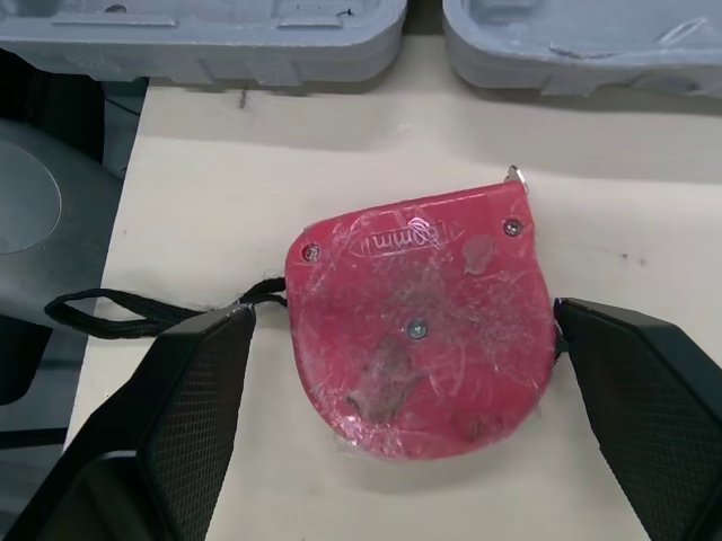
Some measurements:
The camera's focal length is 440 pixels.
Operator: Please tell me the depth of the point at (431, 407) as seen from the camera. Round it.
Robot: ~9 centimetres
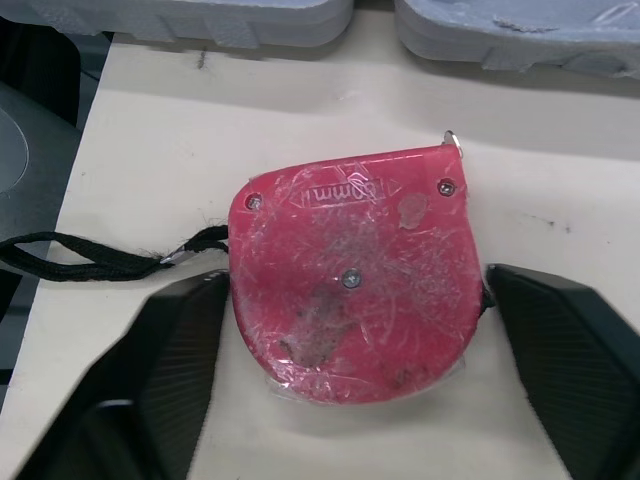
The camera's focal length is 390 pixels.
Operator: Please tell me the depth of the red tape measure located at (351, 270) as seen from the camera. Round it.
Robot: ~8 centimetres
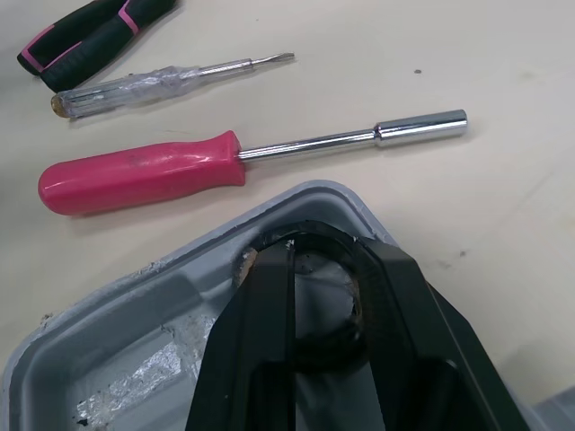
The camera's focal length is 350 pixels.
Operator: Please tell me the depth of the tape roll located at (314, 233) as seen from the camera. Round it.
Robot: ~11 centimetres
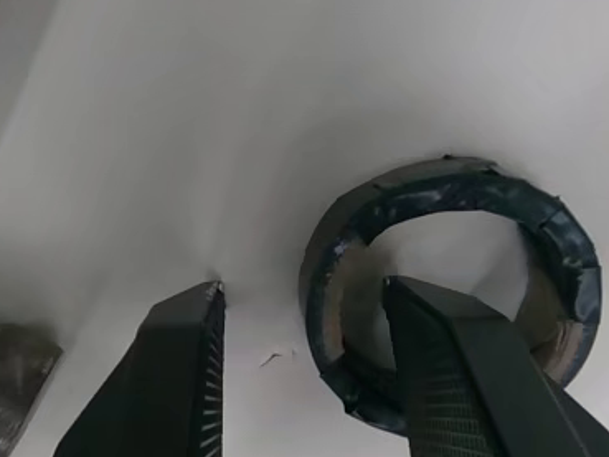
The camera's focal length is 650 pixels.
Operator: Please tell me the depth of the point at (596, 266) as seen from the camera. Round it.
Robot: ~9 centimetres
